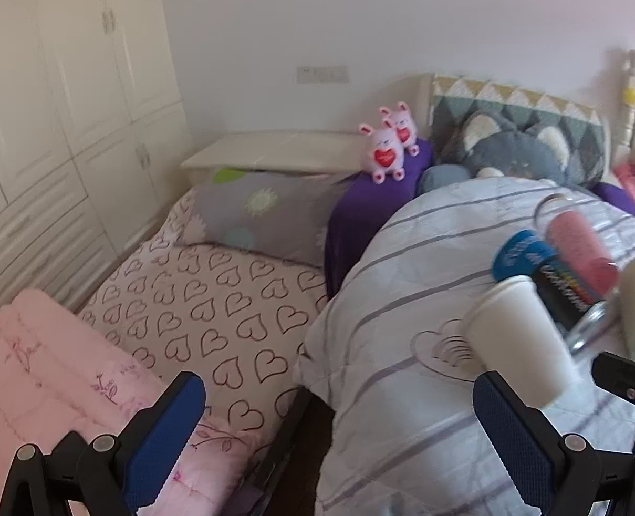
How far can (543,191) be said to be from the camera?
1.462 ft

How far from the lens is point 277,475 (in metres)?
0.72

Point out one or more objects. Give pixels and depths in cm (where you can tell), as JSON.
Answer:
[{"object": "white wardrobe", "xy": [29, 109]}, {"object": "grey cat cushion", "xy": [512, 151], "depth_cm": 83.5}, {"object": "folded pink quilt", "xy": [34, 403]}, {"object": "heart-print sheet", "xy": [218, 313], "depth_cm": 91.7}]

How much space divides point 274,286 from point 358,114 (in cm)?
90.5

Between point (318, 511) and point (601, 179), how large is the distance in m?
1.25

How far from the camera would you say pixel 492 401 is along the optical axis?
0.289 feet

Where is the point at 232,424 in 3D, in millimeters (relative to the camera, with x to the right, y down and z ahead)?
(-197, 370, 645)

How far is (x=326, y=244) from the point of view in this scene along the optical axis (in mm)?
778

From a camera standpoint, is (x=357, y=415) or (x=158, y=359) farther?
(x=158, y=359)

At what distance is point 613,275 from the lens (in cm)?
22.7

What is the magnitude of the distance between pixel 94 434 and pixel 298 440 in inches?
23.50

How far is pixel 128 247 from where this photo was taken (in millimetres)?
1642

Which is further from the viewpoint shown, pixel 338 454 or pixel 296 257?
pixel 296 257

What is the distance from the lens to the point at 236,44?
1.38 metres

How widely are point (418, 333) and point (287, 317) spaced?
2.073ft

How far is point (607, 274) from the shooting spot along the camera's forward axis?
22.9 centimetres

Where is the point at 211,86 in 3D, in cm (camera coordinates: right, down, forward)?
(-61.7, -99.0, 160.7)

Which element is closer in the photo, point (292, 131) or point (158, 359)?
point (158, 359)
